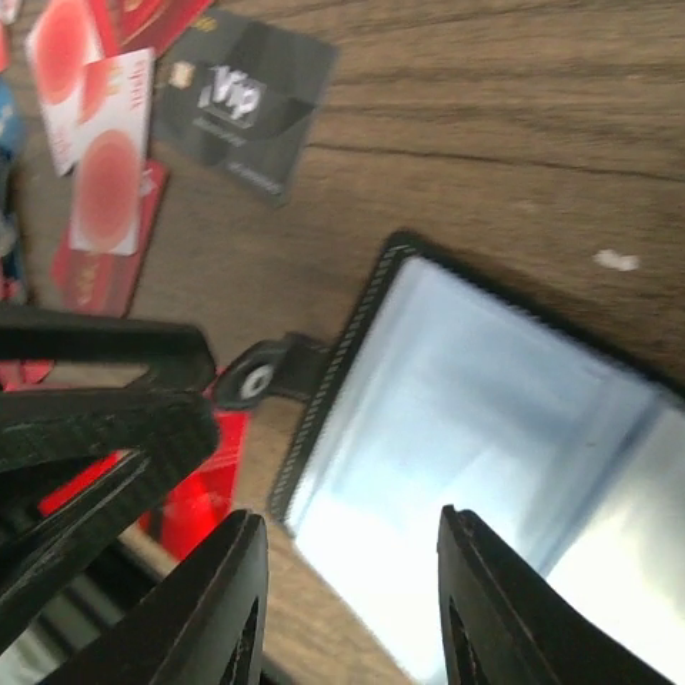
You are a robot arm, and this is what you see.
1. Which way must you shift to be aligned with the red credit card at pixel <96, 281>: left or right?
Left, I think.
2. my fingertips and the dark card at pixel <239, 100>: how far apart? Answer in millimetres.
Around 165 millimetres to the dark card at pixel <239, 100>.
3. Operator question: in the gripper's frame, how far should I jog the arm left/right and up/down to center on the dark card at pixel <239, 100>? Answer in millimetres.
In the tool frame, pointing the fingers straight at the dark card at pixel <239, 100> calls for a shift of 41 millimetres to the left and 66 millimetres up.
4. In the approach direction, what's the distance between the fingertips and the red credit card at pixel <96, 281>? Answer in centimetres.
17.2 centimetres.
